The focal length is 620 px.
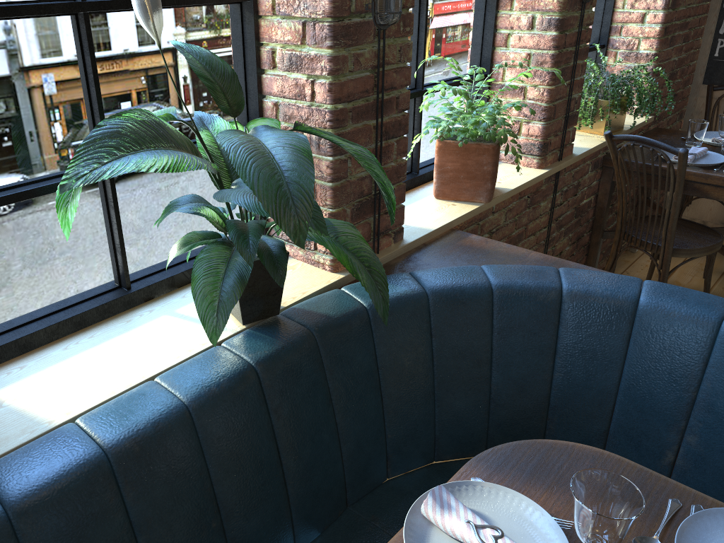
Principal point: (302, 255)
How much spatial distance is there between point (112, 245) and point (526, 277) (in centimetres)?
103

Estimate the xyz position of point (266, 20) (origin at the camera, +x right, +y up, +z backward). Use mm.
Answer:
(-89, 574, -1521)

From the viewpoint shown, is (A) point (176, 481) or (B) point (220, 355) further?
(B) point (220, 355)

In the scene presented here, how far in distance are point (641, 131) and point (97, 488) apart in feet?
10.6

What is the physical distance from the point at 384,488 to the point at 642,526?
63 cm

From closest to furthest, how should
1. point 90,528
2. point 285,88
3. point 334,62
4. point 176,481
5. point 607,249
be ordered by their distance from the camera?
point 90,528
point 176,481
point 334,62
point 285,88
point 607,249

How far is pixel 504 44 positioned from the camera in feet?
7.78

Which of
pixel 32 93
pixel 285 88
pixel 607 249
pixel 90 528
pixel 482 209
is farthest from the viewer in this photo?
pixel 607 249

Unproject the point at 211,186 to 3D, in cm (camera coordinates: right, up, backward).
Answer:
(-24, 18, -164)

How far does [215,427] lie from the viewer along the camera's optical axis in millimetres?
1197

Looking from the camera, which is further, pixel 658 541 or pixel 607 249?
pixel 607 249

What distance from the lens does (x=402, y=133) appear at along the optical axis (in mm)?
1692

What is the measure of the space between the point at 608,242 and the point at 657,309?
2.07 m

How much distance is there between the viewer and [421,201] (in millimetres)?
2140

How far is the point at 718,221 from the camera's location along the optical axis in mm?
3847

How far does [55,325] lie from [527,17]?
1934 millimetres

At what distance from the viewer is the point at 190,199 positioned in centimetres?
127

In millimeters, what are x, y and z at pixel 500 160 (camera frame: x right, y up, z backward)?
(805, 388, -2535)

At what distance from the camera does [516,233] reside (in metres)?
2.44

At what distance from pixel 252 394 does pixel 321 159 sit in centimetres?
61

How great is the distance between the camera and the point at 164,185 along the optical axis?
1.53 metres

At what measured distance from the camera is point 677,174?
2.41 metres

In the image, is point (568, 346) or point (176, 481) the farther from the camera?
point (568, 346)
